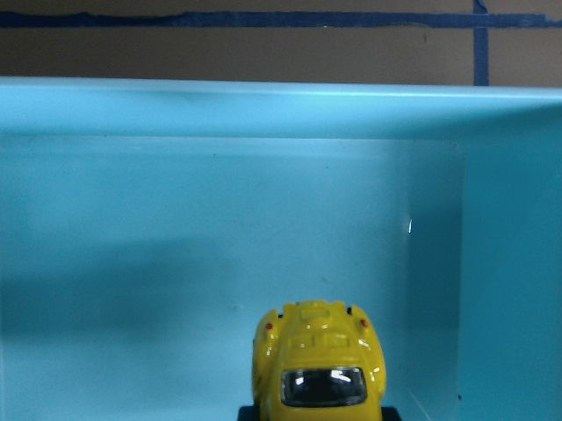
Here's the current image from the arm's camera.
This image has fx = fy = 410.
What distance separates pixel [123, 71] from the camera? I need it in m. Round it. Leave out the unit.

0.24

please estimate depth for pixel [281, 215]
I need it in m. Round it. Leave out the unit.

0.24

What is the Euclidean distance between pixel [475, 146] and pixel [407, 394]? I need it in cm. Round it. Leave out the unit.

16

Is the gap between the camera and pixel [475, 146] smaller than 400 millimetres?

Yes.

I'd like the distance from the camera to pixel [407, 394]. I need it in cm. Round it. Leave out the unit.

26

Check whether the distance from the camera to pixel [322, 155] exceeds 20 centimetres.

Yes.

